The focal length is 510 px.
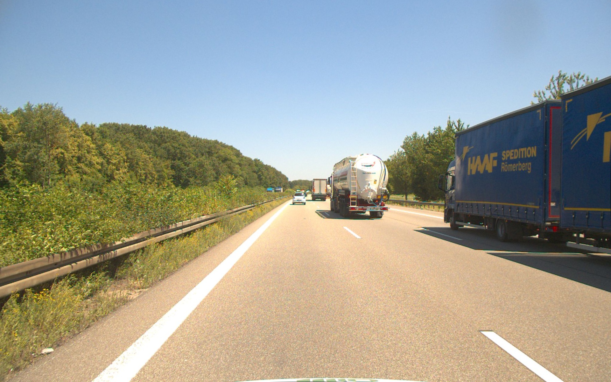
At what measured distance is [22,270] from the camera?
5.47m

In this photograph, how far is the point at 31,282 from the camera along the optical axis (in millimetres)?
5778

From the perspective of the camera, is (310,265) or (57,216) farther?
(310,265)

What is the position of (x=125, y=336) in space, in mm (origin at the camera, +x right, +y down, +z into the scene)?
(-1953, 1492, 5425)

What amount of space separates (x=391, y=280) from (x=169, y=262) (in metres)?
4.60

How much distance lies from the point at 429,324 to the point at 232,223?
14017mm

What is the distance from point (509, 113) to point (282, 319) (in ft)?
41.8

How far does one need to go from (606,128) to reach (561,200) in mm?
2397

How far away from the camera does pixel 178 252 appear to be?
1112 centimetres

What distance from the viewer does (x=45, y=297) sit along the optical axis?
18.3 feet

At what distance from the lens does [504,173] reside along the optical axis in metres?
16.6

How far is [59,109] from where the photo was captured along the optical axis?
5443 centimetres

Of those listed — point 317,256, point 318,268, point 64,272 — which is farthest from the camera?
point 317,256

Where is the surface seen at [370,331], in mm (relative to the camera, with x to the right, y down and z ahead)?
(664, 1513, 5682)

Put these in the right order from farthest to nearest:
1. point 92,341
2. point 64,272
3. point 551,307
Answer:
point 551,307 > point 64,272 > point 92,341

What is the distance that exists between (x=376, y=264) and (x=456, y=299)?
3.55 meters

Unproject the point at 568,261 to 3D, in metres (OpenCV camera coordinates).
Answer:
(5.97, 1.62, 11.89)

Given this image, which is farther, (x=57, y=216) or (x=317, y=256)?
(x=317, y=256)

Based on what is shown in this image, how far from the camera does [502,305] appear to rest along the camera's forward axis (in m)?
7.01

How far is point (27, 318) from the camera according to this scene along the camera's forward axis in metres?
5.27

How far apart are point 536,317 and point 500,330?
89cm

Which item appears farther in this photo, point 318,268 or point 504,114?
point 504,114

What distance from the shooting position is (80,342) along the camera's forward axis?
16.9 feet
